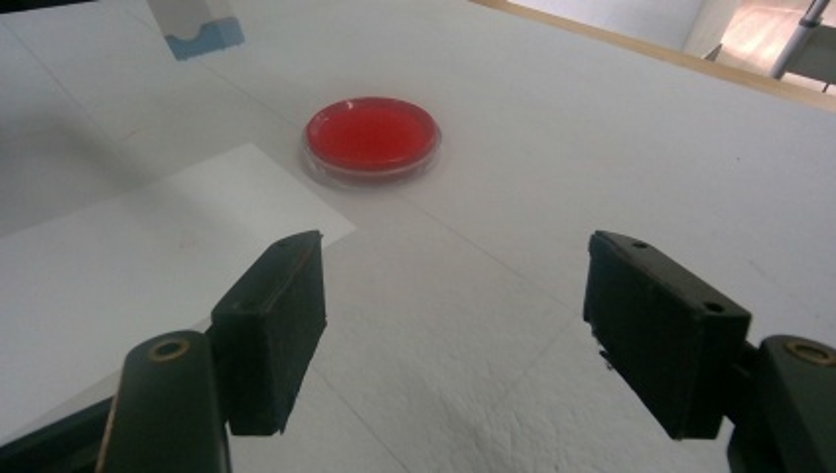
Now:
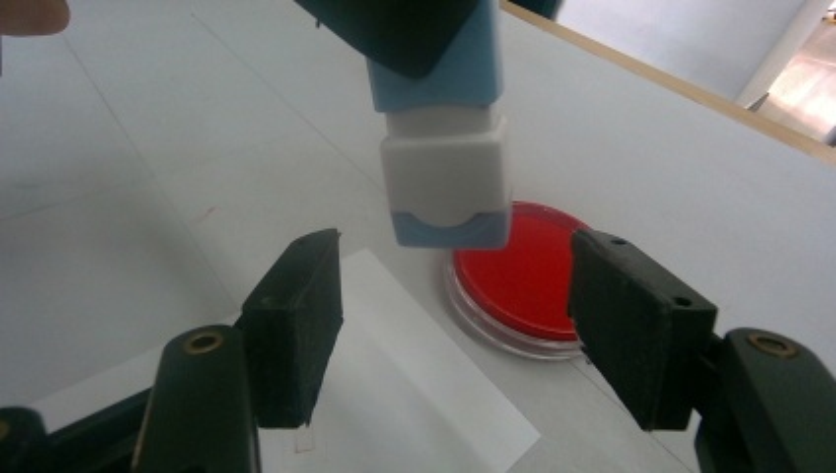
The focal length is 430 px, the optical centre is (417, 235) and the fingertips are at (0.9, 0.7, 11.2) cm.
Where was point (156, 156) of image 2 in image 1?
[93, 105]
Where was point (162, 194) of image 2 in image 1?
[97, 127]
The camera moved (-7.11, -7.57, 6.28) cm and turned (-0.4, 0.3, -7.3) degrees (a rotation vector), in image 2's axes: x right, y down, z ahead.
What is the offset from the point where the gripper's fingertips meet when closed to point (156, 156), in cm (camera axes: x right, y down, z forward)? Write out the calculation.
In image 1: (93, 105)
Lens distortion: small
With the camera's turn undone = (93, 105) rotated by (0.4, -0.3, 7.3) degrees = (108, 61)
Shift in y = 61 − 156 = -95 px
Pixels from centre = 61 − 235 = -174 px
Depth = (focal length × move down − pixels from centre × move ahead) / shift = (430 × (-7.57) − (-174) × 6.28) / (-95) = (-3255.1 − (-1092.72)) / (-95) = -2162.38 / (-95) = 22.8 cm
Right of the camera = (x − centre x) × depth / focal length = (156 − 417) × 22.8 / 430 = -13.8 cm
Down from the camera = (y − centre y) × depth / focal length = (156 − 235) × 22.8 / 430 = -4.2 cm
Offset = (right, down, depth) − fingertips = (-13.8, -4.2, 22.8) − (0.9, 0.7, 11.2) = (-14.7, -4.9, 11.6) cm
If I closed now, would that point be between the fingertips? no
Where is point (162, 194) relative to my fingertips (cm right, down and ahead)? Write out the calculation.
In image 1: (97, 127)
Lens distortion: small
With the camera's turn undone = (97, 127) rotated by (0.4, -0.3, 7.3) degrees = (109, 83)
Shift in y = 83 − 194 = -111 px
Pixels from centre = 83 − 235 = -152 px
Depth = (focal length × move down − pixels from centre × move ahead) / shift = (430 × (-7.57) − (-152) × 6.28) / (-111) = (-3255.1 − (-954.56)) / (-111) = -2300.54 / (-111) = 20.7 cm
Right of the camera = (x − centre x) × depth / focal length = (162 − 417) × 20.7 / 430 = -12.3 cm
Down from the camera = (y − centre y) × depth / focal length = (194 − 235) × 20.7 / 430 = -2.0 cm
Offset = (right, down, depth) − fingertips = (-12.3, -2.0, 20.7) − (0.9, 0.7, 11.2) = (-13.2, -2.7, 9.5) cm
If I closed now, would that point be between the fingertips? no
